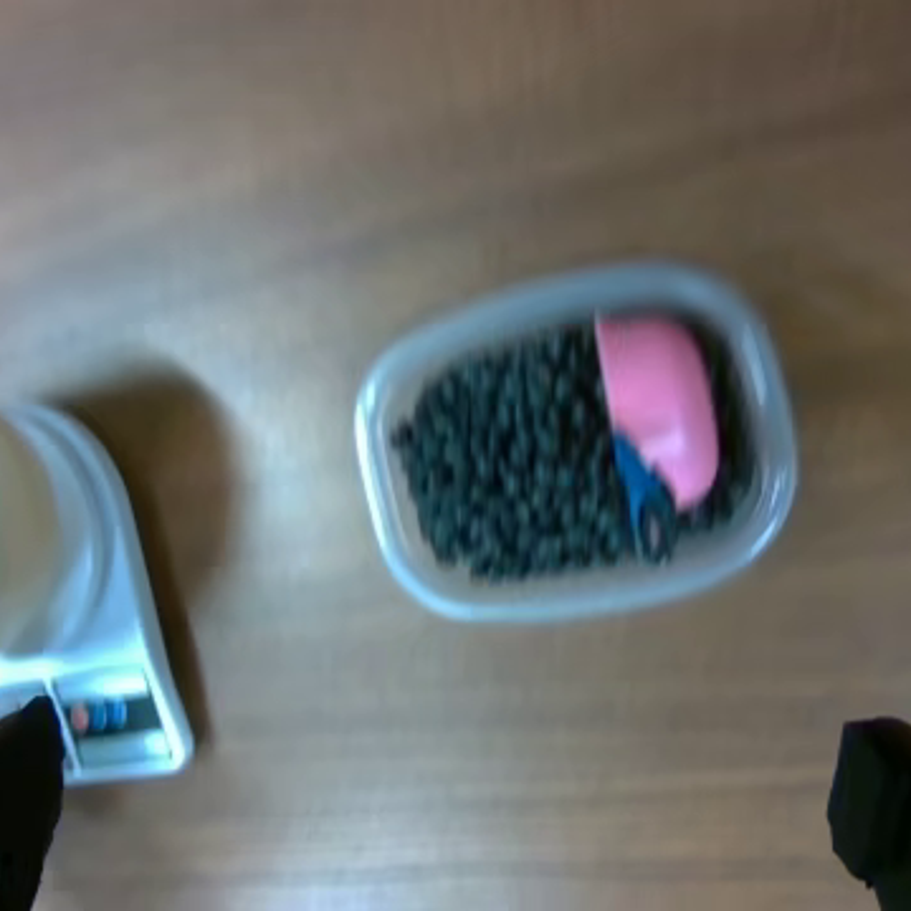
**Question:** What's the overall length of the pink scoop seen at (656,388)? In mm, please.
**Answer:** 70 mm.

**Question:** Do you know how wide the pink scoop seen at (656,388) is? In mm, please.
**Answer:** Just about 34 mm.

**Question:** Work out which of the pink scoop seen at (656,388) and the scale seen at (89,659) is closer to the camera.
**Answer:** The pink scoop, it seems.

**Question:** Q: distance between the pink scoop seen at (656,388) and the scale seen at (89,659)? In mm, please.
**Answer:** That's roughly 345 mm.

